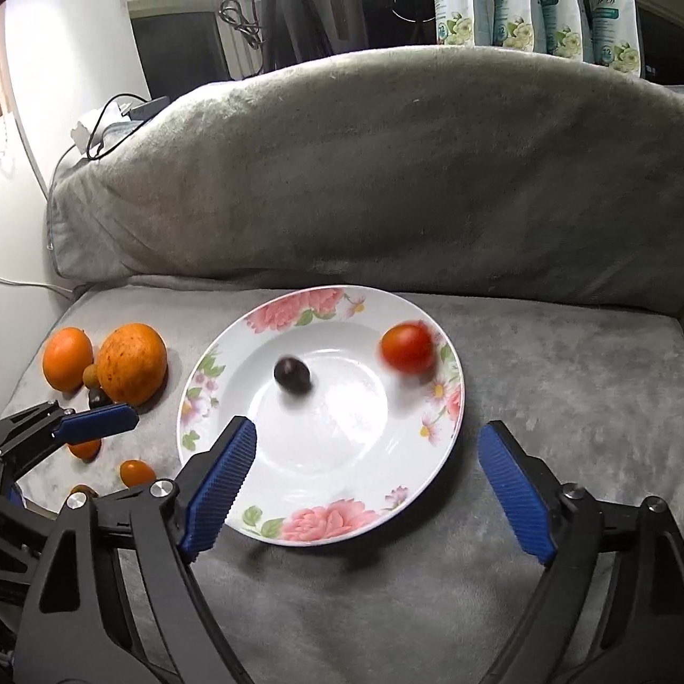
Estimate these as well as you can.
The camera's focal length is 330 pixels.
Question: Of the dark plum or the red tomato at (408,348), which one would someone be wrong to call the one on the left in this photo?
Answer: The red tomato

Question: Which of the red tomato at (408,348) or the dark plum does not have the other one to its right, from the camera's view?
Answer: The red tomato

